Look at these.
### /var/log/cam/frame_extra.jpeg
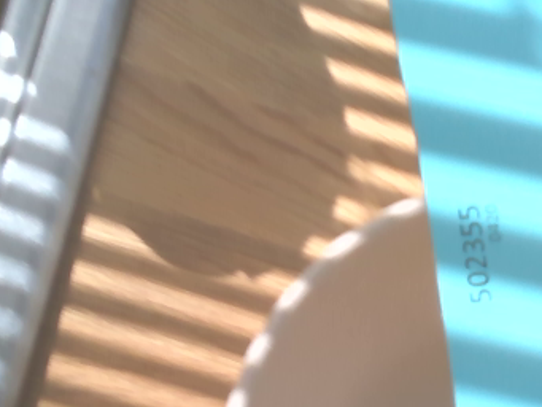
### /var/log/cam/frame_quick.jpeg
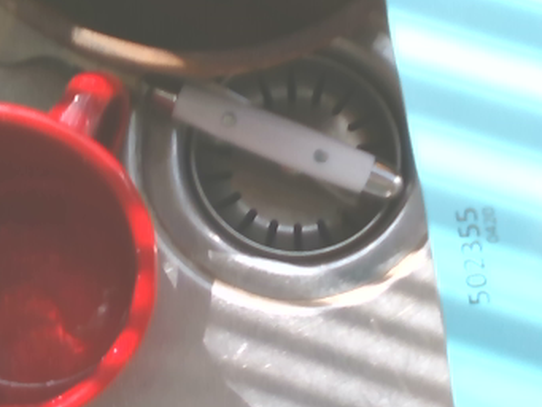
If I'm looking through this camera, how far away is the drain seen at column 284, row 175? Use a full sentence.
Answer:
The photo places the drain seen at column 284, row 175 at a depth of 36.6 centimetres.
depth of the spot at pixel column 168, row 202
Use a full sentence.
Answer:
The distance between the lens and the spot at pixel column 168, row 202 is 34.0 centimetres.
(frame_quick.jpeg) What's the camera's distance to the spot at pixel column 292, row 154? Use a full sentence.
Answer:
The spot at pixel column 292, row 154 is at a depth of 33.7 centimetres.
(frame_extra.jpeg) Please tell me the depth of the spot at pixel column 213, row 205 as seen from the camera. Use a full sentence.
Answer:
The distance between the lens and the spot at pixel column 213, row 205 is 39.9 centimetres.
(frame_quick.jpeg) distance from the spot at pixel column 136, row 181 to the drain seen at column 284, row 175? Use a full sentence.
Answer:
The straight-line distance between the spot at pixel column 136, row 181 and the drain seen at column 284, row 175 is 5.9 centimetres.
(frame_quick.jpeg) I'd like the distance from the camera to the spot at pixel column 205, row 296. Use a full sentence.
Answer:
From the lens, the spot at pixel column 205, row 296 is about 33.3 centimetres away.
